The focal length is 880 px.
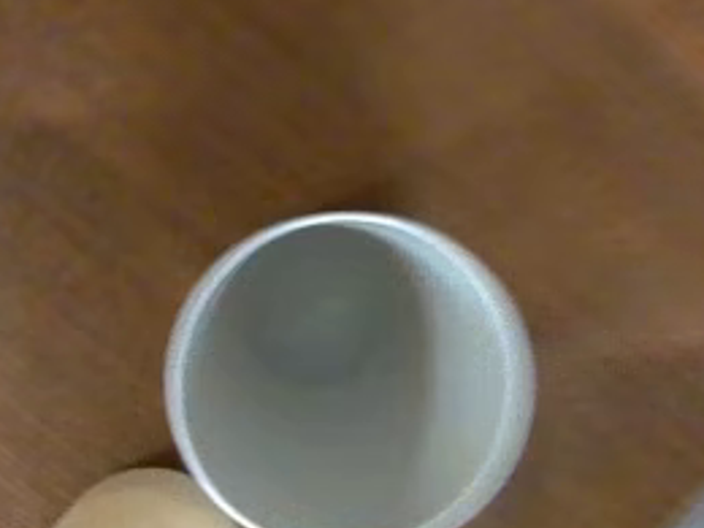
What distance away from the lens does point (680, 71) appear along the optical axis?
27.2cm

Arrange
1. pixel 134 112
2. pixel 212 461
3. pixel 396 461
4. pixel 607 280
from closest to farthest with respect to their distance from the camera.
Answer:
1. pixel 212 461
2. pixel 396 461
3. pixel 134 112
4. pixel 607 280

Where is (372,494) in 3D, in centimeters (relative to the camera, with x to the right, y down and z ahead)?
(0.5, 5.5, 20.8)

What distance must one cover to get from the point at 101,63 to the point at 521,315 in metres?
0.15

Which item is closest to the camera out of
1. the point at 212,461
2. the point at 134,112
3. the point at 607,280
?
the point at 212,461

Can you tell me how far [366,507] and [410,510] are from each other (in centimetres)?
1.2

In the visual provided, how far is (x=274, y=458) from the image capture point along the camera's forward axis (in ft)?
0.72

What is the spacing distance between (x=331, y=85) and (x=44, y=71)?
0.08 metres

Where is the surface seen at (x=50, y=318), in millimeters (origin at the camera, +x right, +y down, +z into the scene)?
(-91, 16, 261)

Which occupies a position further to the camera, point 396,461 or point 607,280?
point 607,280

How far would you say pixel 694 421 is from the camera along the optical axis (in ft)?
0.94

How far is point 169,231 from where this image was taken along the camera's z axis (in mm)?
262

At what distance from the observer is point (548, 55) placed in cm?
26.7

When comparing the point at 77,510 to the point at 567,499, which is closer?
the point at 77,510

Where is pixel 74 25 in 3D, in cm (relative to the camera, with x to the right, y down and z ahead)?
(-8.0, -6.8, 25.1)

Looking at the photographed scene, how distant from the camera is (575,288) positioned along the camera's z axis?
27.8 centimetres

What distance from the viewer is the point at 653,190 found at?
27.6 centimetres

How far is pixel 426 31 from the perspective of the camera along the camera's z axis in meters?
0.26

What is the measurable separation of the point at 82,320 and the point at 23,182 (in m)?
0.04

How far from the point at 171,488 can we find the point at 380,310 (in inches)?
3.20

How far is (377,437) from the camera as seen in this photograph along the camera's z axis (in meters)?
0.24

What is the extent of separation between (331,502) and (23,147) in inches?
5.40

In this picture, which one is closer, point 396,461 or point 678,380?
point 396,461
